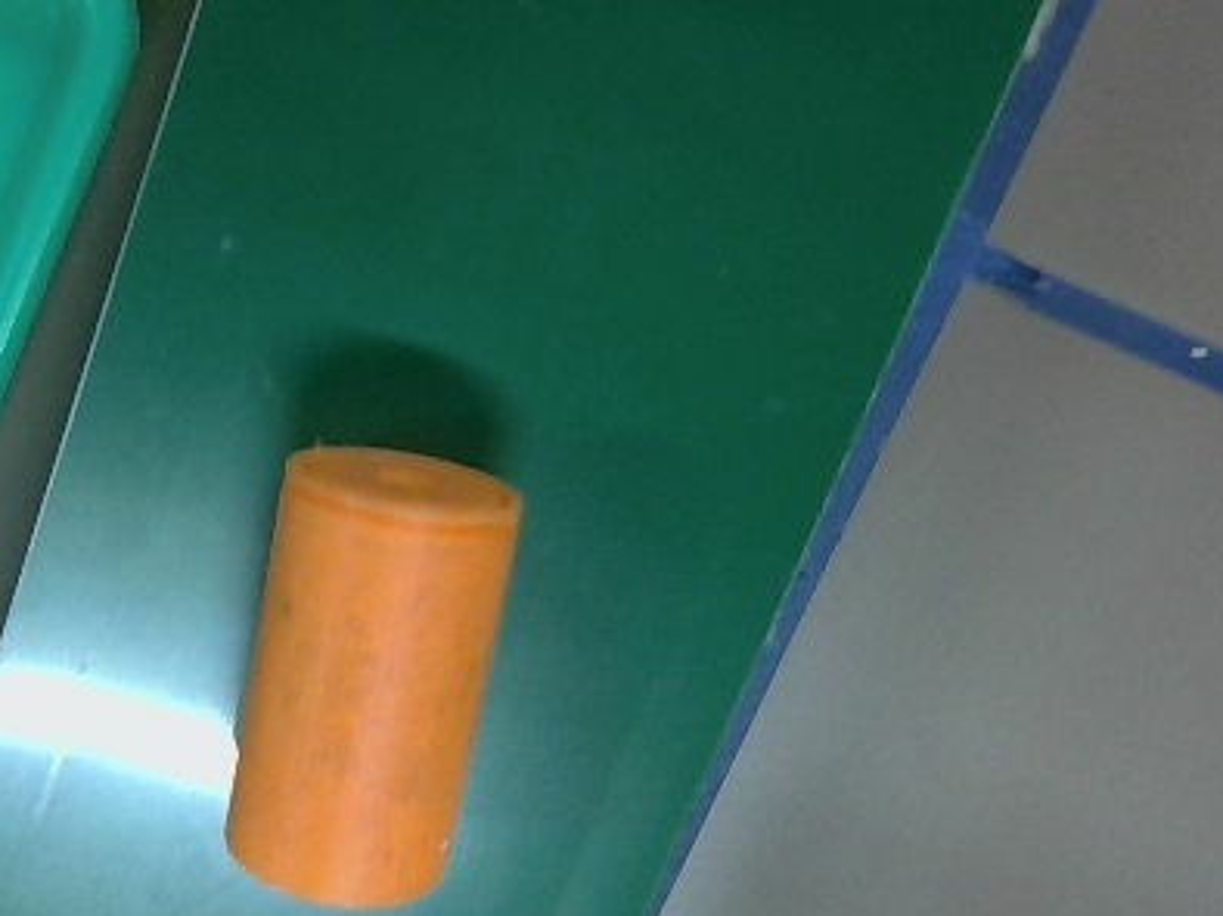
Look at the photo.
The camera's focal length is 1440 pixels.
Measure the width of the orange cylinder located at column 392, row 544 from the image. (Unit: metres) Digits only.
0.04

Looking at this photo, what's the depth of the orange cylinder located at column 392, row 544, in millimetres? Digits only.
257

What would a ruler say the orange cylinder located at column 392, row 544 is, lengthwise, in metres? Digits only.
0.09

